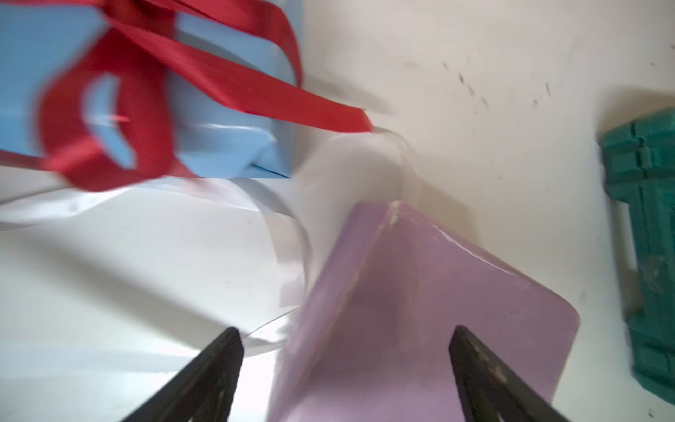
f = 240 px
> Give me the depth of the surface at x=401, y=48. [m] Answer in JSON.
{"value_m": 0.228}
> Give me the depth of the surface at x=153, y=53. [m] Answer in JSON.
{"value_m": 0.103}
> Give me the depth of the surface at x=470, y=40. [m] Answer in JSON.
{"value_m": 0.245}
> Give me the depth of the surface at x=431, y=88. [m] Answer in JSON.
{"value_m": 0.230}
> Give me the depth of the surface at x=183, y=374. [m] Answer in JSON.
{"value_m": 0.069}
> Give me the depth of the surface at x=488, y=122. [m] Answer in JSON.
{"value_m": 0.237}
